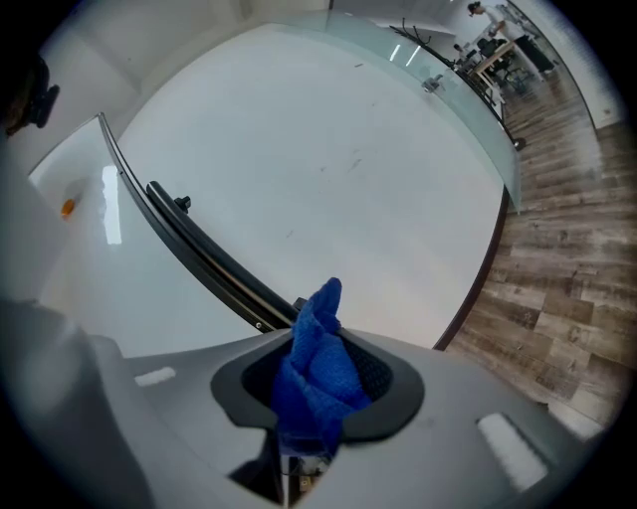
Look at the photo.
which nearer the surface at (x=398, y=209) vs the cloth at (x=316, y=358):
cloth at (x=316, y=358)
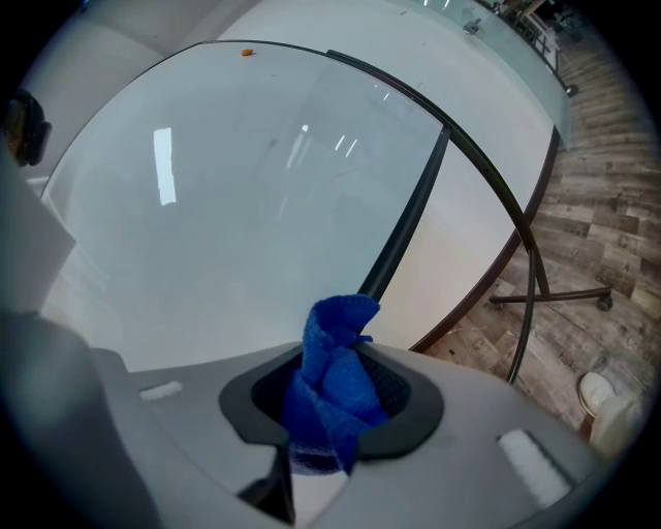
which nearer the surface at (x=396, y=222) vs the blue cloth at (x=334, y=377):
blue cloth at (x=334, y=377)
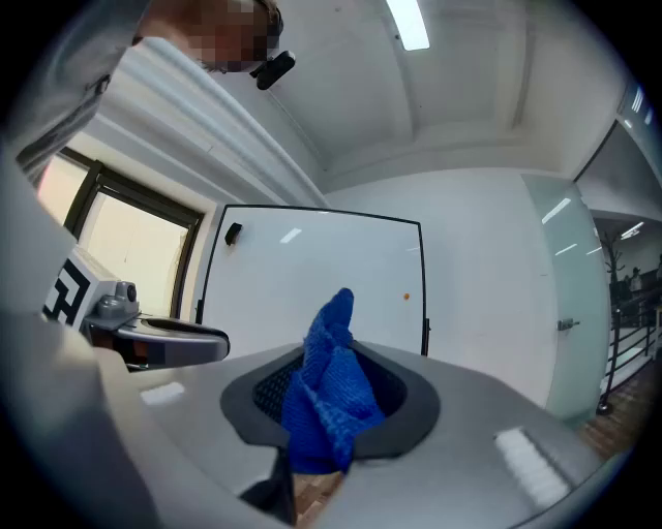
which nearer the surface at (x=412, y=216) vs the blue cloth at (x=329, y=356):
blue cloth at (x=329, y=356)
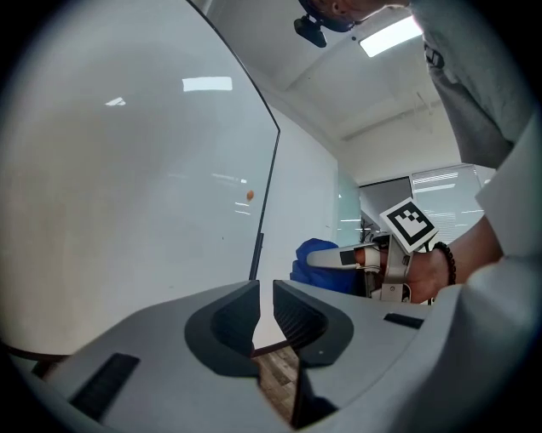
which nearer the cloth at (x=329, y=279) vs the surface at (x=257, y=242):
cloth at (x=329, y=279)
